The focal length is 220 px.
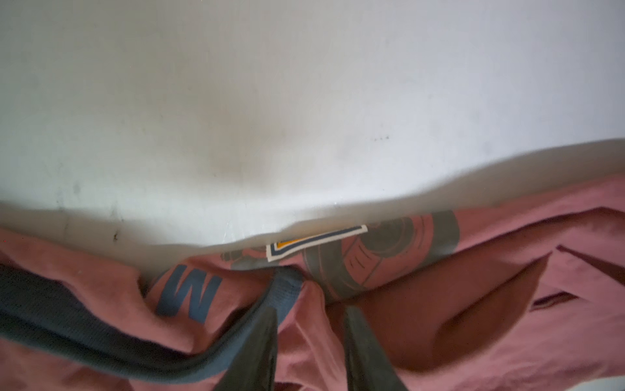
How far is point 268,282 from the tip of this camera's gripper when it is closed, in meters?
0.041

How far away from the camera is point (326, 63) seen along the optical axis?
106 millimetres

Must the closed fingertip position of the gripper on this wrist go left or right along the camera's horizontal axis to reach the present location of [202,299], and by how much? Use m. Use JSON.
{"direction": "left", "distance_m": 0.059}

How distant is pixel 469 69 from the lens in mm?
113

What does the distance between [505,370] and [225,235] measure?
0.955ft

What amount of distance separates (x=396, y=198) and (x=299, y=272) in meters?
0.073

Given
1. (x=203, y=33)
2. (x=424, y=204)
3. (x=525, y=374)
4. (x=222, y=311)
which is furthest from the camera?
(x=525, y=374)

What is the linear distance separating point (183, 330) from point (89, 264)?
58 mm

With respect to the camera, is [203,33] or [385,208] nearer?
[203,33]

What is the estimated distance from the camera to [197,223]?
128 millimetres

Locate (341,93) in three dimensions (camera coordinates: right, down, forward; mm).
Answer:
(15, -49, 111)

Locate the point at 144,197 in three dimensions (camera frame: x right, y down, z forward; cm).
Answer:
(-9.2, 0.1, 11.9)

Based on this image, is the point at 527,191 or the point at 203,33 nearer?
the point at 203,33

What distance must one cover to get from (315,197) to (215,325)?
8.5 cm

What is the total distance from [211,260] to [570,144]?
232 millimetres

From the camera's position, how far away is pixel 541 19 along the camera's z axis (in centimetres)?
11.0

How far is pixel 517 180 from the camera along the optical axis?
0.462 feet

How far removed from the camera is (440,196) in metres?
0.139

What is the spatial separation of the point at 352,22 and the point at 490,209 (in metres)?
0.126

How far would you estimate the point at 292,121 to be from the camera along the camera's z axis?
0.113m

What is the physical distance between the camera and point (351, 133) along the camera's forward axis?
118 mm

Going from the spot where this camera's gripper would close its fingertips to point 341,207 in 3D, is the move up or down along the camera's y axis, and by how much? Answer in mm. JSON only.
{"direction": "up", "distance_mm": 44}

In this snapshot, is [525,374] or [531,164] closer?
[531,164]

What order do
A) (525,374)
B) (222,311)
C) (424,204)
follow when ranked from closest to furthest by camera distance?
(222,311)
(424,204)
(525,374)

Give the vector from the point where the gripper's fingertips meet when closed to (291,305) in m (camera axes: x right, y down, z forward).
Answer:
(-0.011, 0.008, 0.031)

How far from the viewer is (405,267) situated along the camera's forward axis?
13.0 centimetres

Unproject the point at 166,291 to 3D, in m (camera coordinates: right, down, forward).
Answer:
(-0.080, 0.049, 0.119)
